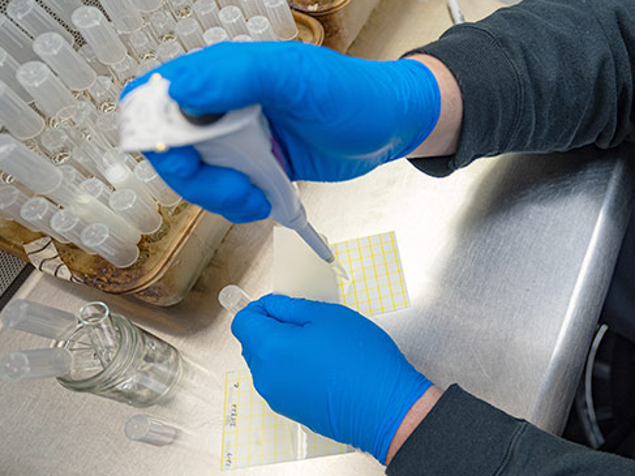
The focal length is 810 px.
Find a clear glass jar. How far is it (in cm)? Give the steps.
Pixel: (120, 359)
Edge pixels: (72, 333), (174, 387)
Apparent size = √((174 - 72)² + (387 - 333)²) = 115 px
Actual size ≈ 7.2 cm
Depth = focal length × actual size / apparent size = 810 × 7.2 / 115 = 50.7 cm
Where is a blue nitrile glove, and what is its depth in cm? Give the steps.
Pixel: (297, 112)
Edge pixels: (146, 154), (438, 99)
Apparent size = √((438 - 146)² + (154 - 99)²) = 297 px
Actual size ≈ 16.6 cm
Depth = focal length × actual size / apparent size = 810 × 16.6 / 297 = 45.3 cm
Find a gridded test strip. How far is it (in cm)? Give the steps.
Pixel: (264, 431)
Edge pixels: (224, 410), (347, 451)
Apparent size = √((347 - 224)² + (451 - 410)²) = 130 px
Actual size ≈ 8.5 cm
Depth = focal length × actual size / apparent size = 810 × 8.5 / 130 = 53.0 cm
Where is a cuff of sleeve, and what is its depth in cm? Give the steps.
Pixel: (477, 95)
Edge pixels: (472, 161), (479, 26)
Apparent size = √((479 - 472)² + (161 - 26)²) = 135 px
Actual size ≈ 8.7 cm
Depth = focal length × actual size / apparent size = 810 × 8.7 / 135 = 52.2 cm
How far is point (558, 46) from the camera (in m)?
0.534
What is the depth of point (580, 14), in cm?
54.4
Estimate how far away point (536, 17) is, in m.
0.542
